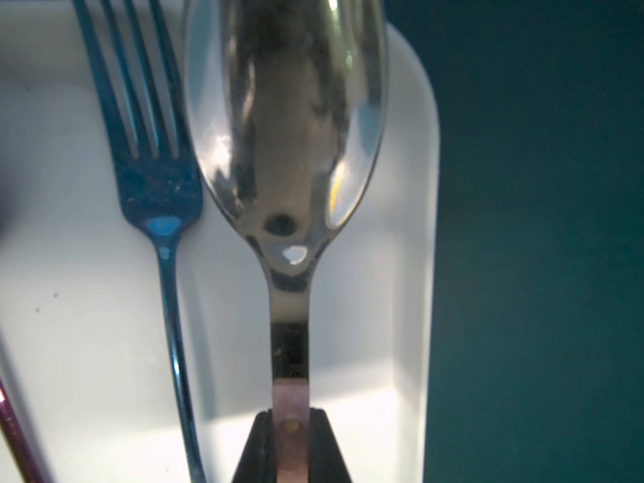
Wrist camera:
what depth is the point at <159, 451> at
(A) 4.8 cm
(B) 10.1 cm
(B)
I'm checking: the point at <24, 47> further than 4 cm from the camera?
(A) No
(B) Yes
(B)
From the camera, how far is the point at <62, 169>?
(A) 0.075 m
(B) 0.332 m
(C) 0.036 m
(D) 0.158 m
(A)
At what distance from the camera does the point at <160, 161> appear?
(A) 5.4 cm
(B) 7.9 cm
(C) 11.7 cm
(B)
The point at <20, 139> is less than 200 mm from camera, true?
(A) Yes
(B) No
(A)
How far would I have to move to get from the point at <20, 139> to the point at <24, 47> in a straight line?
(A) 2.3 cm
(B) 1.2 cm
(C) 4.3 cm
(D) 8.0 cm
(A)
